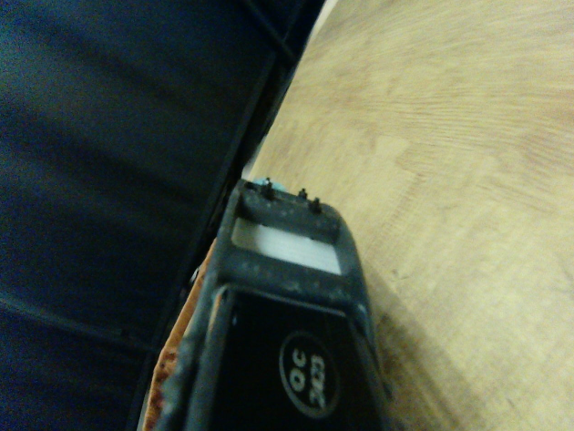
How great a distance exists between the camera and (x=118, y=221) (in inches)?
23.26

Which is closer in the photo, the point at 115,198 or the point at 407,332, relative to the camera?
the point at 407,332

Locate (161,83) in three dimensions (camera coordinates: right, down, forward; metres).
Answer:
(-0.299, -0.311, 0.559)

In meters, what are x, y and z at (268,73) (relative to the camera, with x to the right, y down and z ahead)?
(-0.057, -0.387, 0.667)

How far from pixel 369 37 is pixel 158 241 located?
619mm

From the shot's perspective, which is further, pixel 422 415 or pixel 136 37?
pixel 136 37

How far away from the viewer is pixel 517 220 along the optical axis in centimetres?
12.9

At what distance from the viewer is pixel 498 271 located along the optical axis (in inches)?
5.02

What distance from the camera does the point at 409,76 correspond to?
0.243 m

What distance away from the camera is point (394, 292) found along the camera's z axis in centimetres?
16.9

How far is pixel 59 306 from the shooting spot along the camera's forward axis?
1.858 ft

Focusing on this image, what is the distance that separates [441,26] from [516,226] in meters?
0.209

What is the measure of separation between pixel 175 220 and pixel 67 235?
0.748 feet

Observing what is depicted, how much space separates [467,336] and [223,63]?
2.281 ft

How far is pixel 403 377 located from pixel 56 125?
2.321 feet

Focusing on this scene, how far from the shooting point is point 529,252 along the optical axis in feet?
0.396

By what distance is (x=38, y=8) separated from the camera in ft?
1.400

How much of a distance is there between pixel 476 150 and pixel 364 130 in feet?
0.408

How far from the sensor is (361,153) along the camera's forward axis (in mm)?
256

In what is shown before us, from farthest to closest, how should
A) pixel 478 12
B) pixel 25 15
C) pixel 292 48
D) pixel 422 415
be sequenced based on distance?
1. pixel 292 48
2. pixel 25 15
3. pixel 478 12
4. pixel 422 415

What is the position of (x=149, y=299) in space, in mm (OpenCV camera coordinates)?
(-358, 214, 658)

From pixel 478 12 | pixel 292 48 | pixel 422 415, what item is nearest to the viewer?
pixel 422 415

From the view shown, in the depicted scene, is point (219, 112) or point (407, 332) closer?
point (407, 332)
